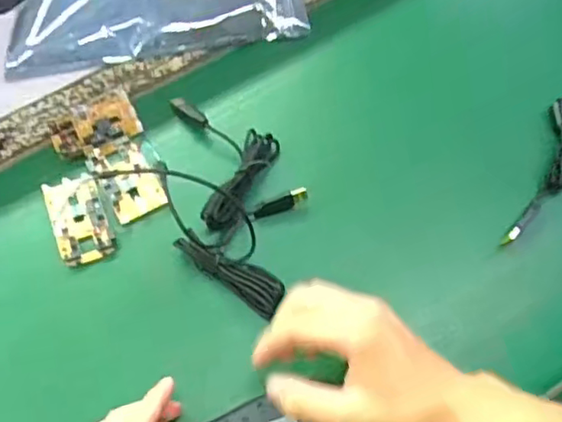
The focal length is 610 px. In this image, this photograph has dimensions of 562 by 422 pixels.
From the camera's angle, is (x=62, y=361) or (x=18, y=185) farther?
(x=18, y=185)

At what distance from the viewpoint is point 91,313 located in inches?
19.12

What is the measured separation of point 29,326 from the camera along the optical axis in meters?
0.471

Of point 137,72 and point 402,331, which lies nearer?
point 402,331

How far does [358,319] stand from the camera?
1.262 feet

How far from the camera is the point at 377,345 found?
0.374 meters

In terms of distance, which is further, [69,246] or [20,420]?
[69,246]

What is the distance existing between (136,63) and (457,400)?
42.8 cm

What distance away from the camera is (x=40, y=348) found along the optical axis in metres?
0.467

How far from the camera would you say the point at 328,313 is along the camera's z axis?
1.299 ft

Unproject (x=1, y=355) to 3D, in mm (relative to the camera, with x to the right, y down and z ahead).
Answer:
(-220, 113, 459)

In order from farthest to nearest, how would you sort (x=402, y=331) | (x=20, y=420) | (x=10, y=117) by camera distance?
(x=10, y=117)
(x=20, y=420)
(x=402, y=331)

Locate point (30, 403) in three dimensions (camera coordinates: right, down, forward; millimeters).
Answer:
(-194, 149, 451)

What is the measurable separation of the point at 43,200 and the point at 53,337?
122mm

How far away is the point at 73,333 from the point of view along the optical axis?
47.8 centimetres

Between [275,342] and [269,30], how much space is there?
357mm

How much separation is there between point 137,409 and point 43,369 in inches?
4.50

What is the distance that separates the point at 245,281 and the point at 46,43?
0.331 meters

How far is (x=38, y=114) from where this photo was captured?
1.863 feet

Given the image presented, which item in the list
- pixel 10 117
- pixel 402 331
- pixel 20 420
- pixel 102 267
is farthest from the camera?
pixel 10 117

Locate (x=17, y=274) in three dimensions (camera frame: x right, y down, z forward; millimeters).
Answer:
(-217, 52, 485)

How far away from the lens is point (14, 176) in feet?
1.744
